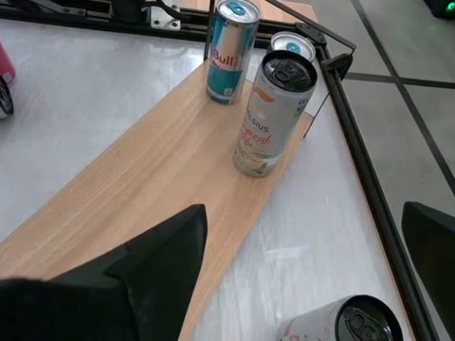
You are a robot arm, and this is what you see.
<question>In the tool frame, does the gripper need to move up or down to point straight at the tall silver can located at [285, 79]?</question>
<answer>Up.</answer>
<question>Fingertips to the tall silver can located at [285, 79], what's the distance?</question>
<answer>Roughly 7.9 in.</answer>
